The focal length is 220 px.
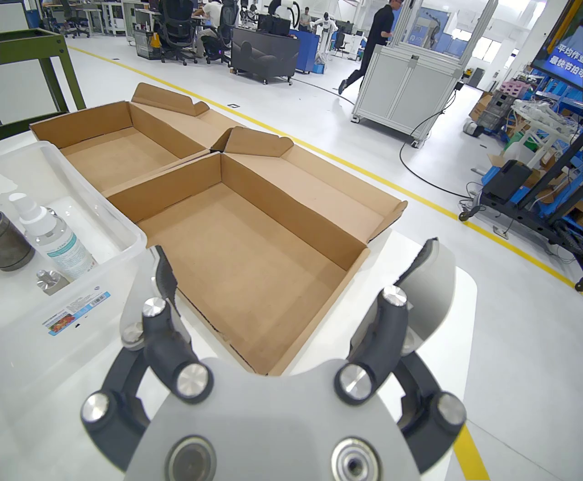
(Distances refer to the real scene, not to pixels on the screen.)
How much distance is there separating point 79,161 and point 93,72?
3.512 m

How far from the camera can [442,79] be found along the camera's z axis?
2.103 metres

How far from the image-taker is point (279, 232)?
0.399 meters

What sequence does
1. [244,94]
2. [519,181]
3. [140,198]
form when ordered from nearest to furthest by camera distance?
[140,198] → [519,181] → [244,94]

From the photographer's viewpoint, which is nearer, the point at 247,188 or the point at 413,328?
the point at 413,328

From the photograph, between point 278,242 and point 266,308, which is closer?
point 266,308

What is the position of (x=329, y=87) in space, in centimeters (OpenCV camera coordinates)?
(87.1, -281.4, 414.6)

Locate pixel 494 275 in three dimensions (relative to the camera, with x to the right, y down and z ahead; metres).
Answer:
(1.333, 0.279, 1.296)

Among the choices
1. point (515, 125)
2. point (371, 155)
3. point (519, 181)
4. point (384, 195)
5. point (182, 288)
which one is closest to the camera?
point (182, 288)

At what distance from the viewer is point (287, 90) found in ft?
11.248

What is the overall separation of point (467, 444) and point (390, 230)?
948 millimetres

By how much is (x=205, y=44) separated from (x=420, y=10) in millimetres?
3475

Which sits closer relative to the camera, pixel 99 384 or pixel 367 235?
pixel 99 384

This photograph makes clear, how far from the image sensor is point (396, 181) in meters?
1.885

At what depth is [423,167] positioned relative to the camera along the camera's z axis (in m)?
2.189

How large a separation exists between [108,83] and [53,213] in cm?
330.1

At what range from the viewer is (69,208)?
361mm

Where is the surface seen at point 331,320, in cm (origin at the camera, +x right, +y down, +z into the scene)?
(6.5, 12.6, 30.8)

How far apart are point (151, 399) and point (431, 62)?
320.9cm

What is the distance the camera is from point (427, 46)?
2236mm

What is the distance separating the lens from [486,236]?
156.8 cm

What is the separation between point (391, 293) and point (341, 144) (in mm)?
2420

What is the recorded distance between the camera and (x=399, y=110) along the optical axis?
248.6 centimetres
